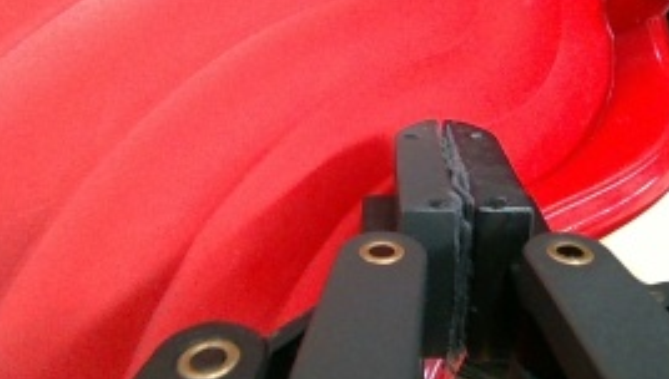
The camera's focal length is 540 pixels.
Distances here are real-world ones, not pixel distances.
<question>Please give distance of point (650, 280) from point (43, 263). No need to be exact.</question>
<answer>520 mm.</answer>
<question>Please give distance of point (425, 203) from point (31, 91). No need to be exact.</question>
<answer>58 mm.</answer>
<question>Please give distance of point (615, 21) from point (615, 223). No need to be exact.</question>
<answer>67 mm.</answer>
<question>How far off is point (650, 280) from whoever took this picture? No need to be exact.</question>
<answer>475 mm.</answer>
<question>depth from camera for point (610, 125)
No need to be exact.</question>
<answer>135 mm.</answer>
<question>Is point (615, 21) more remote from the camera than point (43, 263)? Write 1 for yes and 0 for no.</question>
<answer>1</answer>
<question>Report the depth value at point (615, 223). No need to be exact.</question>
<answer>116 mm.</answer>
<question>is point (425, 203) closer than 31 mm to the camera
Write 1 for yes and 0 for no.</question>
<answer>0</answer>
